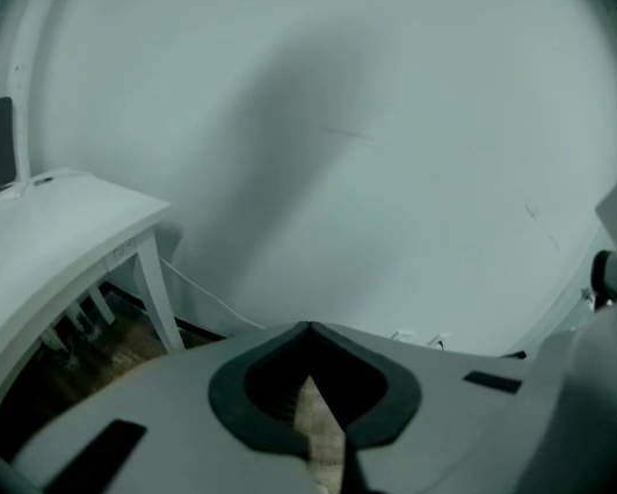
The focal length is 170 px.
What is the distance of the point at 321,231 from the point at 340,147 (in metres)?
0.199

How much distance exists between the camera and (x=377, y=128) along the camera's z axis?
0.301 metres

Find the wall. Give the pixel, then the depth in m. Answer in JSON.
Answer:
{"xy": [403, 117], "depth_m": 0.284}

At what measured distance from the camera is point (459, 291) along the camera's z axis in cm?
52.8

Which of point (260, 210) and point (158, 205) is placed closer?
point (158, 205)

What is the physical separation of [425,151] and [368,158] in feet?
0.443

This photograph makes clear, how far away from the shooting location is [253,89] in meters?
0.270

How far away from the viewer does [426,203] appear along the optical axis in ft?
1.232

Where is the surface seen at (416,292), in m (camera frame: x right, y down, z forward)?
(0.364, 0.158, 0.530)

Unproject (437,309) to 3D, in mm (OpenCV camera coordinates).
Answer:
(500, 246, 574)

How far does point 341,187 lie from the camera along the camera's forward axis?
14.63 inches

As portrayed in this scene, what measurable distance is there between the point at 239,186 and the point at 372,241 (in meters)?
0.358

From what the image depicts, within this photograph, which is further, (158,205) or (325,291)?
(325,291)

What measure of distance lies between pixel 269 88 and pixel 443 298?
818mm

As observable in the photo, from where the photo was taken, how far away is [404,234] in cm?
42.3

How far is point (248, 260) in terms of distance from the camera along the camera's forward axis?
0.492 meters

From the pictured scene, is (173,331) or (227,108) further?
(173,331)

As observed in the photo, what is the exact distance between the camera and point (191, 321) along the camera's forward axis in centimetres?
70.0
